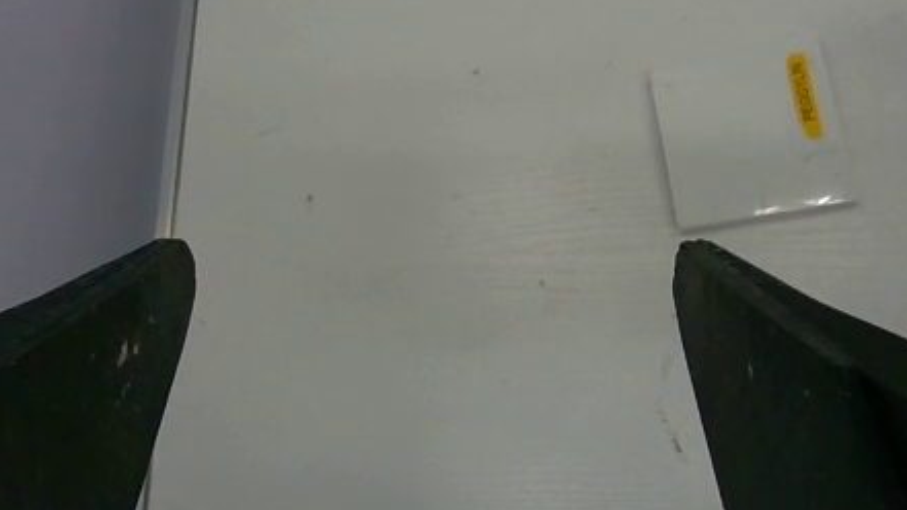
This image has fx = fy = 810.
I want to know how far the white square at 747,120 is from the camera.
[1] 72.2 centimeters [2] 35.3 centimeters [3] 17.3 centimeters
[2]
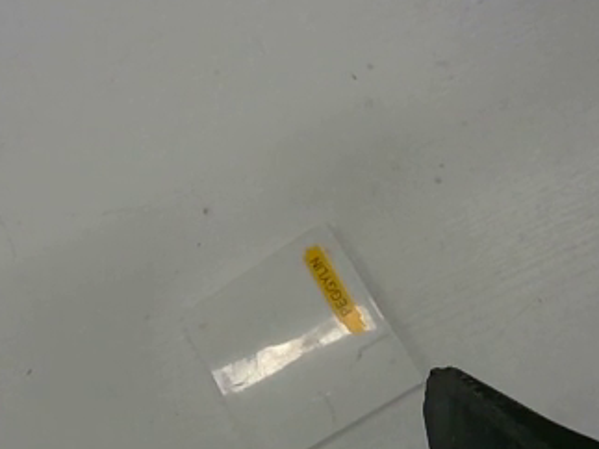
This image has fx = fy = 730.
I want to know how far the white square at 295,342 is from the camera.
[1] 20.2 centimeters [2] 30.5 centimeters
[2]
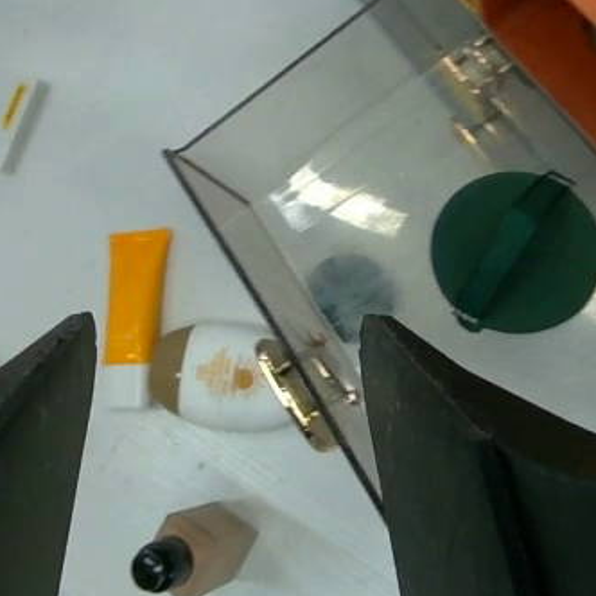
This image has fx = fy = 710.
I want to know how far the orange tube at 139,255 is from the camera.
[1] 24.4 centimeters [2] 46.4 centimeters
[2]
